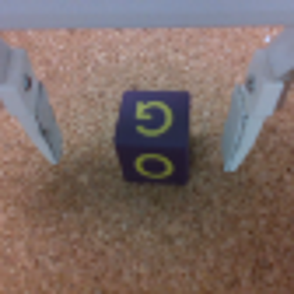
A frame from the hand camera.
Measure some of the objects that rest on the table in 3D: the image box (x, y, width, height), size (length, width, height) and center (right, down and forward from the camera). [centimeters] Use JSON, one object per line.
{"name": "dark purple cube", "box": [116, 91, 73, 95], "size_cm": [3.4, 3.4, 3.5], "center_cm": [0.5, -0.4, 18.8]}

